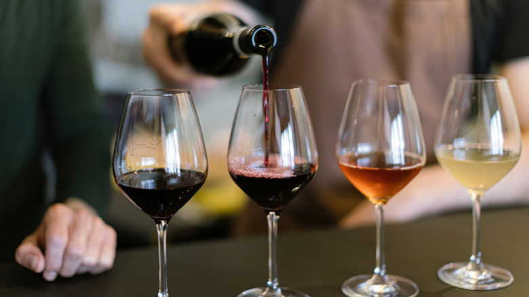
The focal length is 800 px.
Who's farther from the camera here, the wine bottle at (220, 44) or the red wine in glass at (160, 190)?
The wine bottle, it's more distant.
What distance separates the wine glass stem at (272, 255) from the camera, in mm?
Depth: 774 mm.
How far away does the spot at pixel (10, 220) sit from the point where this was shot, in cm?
111.9 cm.
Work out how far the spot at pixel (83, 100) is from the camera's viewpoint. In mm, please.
About 1143 mm from the camera.
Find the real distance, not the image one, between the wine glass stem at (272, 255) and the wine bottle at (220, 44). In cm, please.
Approximately 28.4 cm.
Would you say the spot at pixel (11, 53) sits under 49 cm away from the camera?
No
